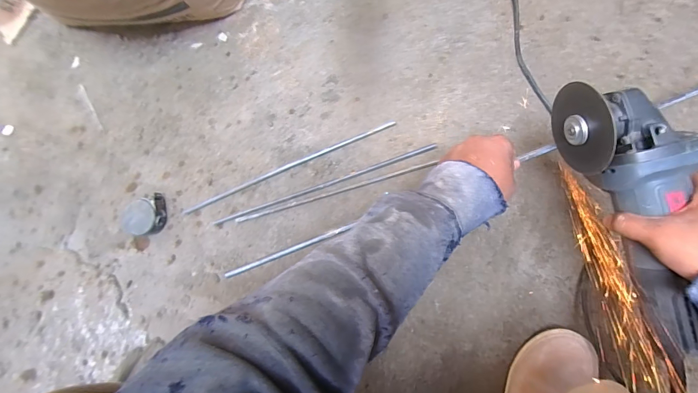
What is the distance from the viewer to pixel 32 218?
0.584m

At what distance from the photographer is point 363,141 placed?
513 millimetres

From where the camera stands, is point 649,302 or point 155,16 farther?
point 155,16

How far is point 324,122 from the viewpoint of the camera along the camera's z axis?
52.4 cm

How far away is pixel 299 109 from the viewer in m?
0.530

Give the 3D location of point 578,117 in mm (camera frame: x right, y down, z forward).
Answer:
(222, -76, 302)

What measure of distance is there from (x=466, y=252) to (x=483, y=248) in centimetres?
2.6

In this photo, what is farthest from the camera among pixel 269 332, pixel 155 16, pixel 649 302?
pixel 155 16

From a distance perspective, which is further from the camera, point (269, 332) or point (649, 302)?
point (649, 302)

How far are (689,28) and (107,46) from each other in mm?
939

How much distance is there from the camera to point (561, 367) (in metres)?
0.409

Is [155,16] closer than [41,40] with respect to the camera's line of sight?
Yes

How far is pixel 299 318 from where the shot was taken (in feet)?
0.676

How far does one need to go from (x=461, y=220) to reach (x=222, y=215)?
42.6 centimetres

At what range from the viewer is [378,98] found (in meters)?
0.509

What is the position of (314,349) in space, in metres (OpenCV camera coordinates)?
(-0.022, 0.098, 0.201)

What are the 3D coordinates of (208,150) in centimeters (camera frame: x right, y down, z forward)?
(-24.9, -8.1, 55.3)

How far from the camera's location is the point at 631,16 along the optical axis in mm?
459

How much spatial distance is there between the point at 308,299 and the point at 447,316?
0.337 metres

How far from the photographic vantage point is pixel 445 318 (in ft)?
1.570

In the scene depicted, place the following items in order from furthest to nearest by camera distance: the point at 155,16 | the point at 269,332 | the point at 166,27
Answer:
the point at 166,27
the point at 155,16
the point at 269,332

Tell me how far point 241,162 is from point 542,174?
483mm

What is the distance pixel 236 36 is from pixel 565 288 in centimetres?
66.9
